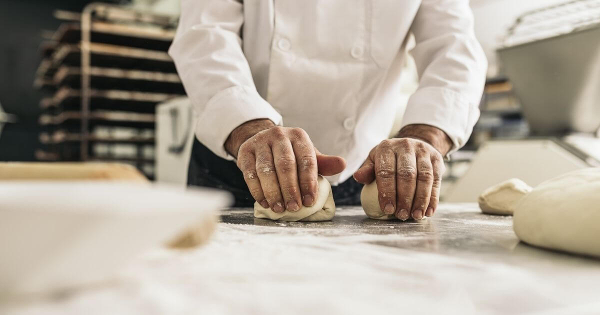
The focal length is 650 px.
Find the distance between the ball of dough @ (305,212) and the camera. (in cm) About 74.7 cm.
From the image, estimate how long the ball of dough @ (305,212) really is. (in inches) About 3.7 in.
